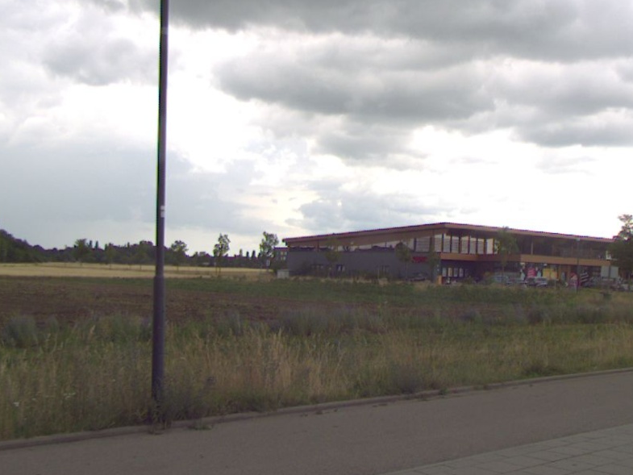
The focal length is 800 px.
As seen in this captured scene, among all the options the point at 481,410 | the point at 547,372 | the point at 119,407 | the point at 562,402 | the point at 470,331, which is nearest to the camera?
the point at 119,407

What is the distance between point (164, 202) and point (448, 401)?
3752 mm

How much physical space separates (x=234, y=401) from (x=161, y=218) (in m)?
1.89

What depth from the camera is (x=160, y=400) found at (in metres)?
7.20

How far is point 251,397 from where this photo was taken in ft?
26.3

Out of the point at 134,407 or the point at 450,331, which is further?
the point at 450,331

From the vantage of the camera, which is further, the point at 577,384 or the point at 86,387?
the point at 577,384

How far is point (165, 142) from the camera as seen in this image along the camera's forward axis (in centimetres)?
741

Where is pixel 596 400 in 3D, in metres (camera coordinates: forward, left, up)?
(8.90, -3.13, -1.77)

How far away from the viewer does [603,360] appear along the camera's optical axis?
12868 mm

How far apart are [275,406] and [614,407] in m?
3.60

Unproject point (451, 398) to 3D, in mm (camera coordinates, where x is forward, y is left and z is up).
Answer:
(8956, -1522, -1758)

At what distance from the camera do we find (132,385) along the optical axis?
7.32 m

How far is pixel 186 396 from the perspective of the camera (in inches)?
293

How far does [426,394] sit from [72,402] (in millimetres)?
4082

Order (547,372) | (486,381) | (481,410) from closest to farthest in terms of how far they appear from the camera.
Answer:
(481,410) → (486,381) → (547,372)

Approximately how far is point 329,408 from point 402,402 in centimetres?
96

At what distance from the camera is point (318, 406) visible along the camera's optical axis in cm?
826

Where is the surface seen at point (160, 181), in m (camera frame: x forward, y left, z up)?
(7.39, 1.43, 0.49)

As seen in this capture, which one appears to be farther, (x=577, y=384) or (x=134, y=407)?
(x=577, y=384)

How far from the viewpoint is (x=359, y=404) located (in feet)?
27.6

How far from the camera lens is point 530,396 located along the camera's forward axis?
920 centimetres

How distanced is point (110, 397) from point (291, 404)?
6.08 feet
